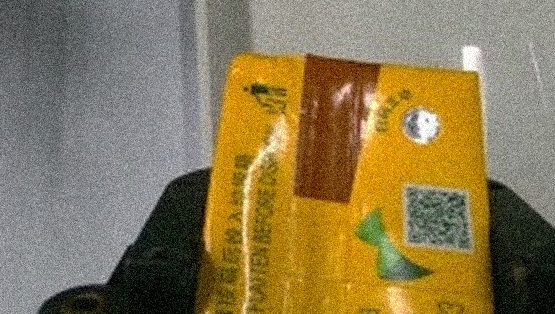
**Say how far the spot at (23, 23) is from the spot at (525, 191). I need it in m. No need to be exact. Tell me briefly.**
I get 0.26 m.

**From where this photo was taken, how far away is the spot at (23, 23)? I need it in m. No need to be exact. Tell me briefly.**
The spot at (23, 23) sits about 0.29 m away.

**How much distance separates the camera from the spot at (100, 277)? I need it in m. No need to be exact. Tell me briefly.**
0.24 m, roughly.

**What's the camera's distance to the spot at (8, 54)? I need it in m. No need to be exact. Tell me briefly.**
I'd estimate 0.29 m.

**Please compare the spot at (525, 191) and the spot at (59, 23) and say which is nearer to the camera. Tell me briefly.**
The spot at (525, 191) is closest.

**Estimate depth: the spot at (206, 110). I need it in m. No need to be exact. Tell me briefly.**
That's 0.22 m.

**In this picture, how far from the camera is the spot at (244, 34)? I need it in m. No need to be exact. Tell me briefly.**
The camera is 0.27 m from the spot at (244, 34).

